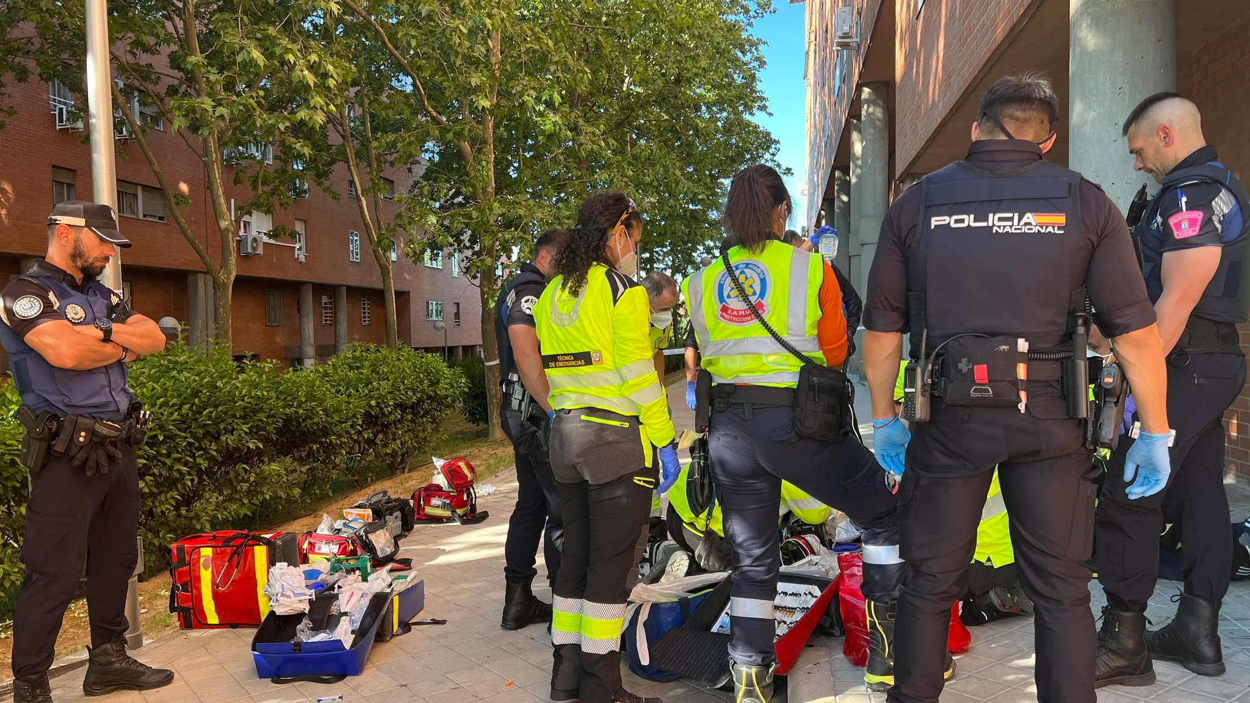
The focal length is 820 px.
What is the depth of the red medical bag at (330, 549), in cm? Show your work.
Endpoints: (300, 555), (359, 546)
Physical size ≈ 38.1 cm
Apparent size = √((359 − 300)² + (555 − 546)²) = 60 px
Distance from the camera = focal length × physical size / apparent size = 820 × 38.1 / 60 = 520.7 cm
